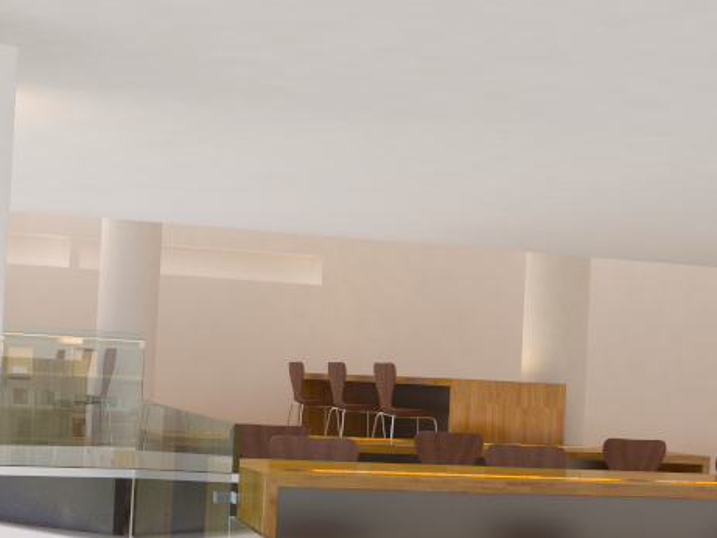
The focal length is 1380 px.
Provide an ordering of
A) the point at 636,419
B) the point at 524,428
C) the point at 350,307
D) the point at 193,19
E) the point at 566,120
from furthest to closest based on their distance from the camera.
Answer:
the point at 350,307, the point at 636,419, the point at 524,428, the point at 566,120, the point at 193,19

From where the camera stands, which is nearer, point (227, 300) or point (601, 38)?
point (601, 38)

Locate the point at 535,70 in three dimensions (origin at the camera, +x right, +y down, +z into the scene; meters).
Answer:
(0.17, -0.19, 1.32)

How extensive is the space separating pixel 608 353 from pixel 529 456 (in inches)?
230

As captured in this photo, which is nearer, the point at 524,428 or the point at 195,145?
the point at 195,145

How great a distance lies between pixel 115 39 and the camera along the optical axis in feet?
4.13

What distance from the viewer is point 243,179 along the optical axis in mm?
2119

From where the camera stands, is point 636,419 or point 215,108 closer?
point 215,108

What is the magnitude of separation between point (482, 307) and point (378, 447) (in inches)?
206

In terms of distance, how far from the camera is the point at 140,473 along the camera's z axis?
292 inches

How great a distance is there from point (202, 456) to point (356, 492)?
77 cm

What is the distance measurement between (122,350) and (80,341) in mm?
247

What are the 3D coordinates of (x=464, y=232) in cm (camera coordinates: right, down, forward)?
(20, -7, 272)

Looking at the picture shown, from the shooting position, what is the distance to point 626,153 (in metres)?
1.75

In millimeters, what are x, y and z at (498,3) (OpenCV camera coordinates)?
(109, -207, 1097)

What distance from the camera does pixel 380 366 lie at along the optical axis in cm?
897

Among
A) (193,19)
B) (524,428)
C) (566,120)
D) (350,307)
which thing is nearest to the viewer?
(193,19)

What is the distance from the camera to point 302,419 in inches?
447

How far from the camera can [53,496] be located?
25.5ft

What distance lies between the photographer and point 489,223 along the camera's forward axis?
2545 millimetres

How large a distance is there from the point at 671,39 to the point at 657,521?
14.1 feet

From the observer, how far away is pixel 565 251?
299cm

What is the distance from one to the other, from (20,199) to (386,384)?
6503 millimetres
